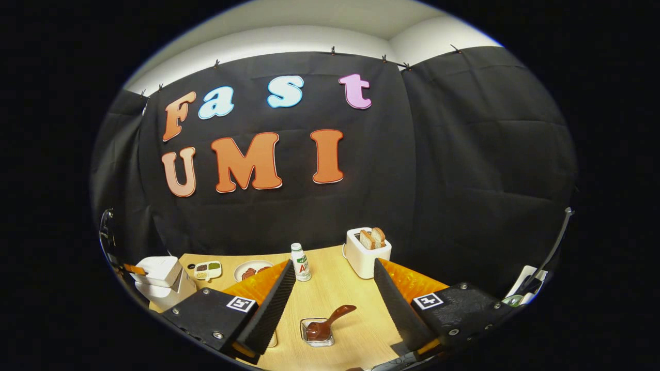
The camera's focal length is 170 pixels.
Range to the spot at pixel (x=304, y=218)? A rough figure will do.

81 centimetres

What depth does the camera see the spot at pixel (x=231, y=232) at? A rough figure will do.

74 centimetres

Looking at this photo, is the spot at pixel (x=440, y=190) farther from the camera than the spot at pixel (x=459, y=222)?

yep

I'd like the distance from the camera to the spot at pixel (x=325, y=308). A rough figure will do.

38 centimetres

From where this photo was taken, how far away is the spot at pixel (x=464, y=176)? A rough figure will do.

62 centimetres

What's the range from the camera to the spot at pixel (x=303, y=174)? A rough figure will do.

77 centimetres

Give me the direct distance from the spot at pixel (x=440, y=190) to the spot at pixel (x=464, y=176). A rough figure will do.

17 centimetres

